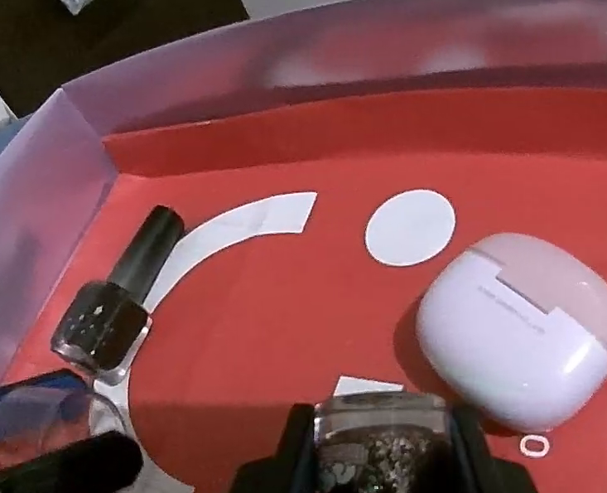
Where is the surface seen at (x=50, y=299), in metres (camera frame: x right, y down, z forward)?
(-0.133, 0.025, 0.242)

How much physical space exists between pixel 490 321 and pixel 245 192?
0.137 metres

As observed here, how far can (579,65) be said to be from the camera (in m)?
0.142

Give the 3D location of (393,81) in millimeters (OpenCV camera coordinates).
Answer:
(32, -61, 179)

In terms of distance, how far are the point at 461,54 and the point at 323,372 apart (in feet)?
0.379

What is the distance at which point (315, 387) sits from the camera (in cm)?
15.2

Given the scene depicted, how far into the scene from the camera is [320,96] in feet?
0.650

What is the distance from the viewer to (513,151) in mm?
169

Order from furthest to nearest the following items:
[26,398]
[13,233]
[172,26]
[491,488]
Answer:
1. [172,26]
2. [13,233]
3. [26,398]
4. [491,488]

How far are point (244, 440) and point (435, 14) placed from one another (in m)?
0.150

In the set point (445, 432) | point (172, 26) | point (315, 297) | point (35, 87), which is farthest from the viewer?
point (172, 26)

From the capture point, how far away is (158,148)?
24.9 centimetres

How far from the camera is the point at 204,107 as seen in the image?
22.7 cm

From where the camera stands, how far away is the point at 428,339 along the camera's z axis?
0.121 meters

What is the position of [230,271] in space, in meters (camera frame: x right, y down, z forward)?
(-0.029, 0.009, 0.199)

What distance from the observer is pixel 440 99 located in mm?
170

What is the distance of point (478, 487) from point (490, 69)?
0.447 ft

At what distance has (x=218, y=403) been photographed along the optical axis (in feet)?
0.533

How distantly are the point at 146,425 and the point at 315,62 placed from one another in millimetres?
148

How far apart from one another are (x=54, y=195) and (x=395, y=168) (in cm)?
17.9

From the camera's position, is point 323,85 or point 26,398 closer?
point 26,398

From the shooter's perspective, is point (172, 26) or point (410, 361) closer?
point (410, 361)

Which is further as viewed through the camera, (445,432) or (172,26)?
(172,26)
